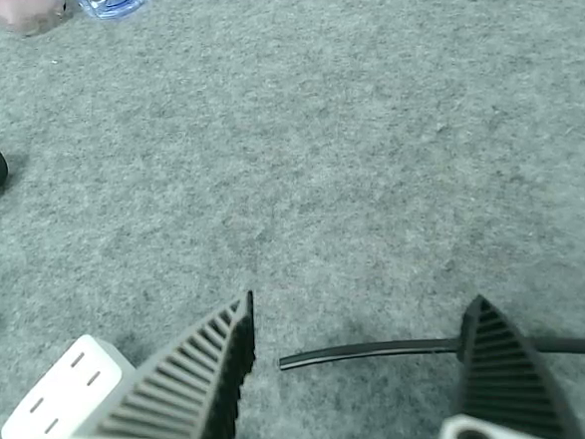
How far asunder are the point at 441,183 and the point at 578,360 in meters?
0.097

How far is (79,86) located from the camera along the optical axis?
335mm

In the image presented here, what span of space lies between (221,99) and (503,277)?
200 mm

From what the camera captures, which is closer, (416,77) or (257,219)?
(257,219)

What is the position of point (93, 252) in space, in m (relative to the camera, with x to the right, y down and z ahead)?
(-0.106, 0.018, 0.241)

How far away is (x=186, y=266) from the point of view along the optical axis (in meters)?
0.224

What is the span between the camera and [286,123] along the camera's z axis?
0.886 ft

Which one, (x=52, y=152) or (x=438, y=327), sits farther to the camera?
(x=52, y=152)

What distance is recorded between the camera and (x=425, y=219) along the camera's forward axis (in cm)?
21.5

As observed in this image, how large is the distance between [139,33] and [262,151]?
7.10 inches

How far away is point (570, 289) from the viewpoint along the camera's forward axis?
0.183 m

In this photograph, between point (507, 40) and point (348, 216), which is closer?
point (348, 216)

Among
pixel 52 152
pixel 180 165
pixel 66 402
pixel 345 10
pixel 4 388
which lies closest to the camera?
pixel 66 402

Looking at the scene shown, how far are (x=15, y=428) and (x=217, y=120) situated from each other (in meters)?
0.190

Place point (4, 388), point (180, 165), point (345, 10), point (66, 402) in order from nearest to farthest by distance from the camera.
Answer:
point (66, 402) → point (4, 388) → point (180, 165) → point (345, 10)

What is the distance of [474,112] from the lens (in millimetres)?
248

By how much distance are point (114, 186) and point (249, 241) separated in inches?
3.88

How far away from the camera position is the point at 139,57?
342mm

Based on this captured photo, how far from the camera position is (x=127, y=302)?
0.220 m

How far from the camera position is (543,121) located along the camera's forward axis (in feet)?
0.774

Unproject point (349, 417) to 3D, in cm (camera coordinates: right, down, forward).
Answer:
(2.2, 7.6, 17.1)

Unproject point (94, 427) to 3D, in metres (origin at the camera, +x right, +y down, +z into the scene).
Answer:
(-0.035, 0.036, 0.078)

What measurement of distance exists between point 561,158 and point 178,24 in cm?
28.8
